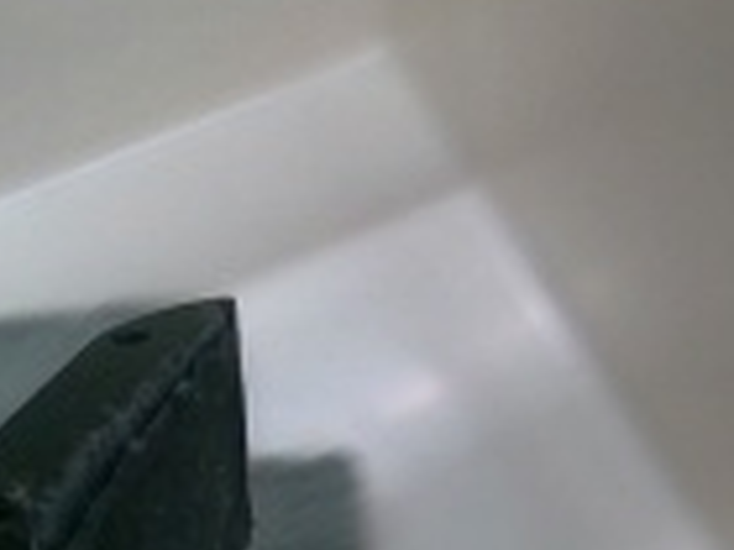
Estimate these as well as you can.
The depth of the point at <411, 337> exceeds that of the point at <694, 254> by 5.7 centimetres.
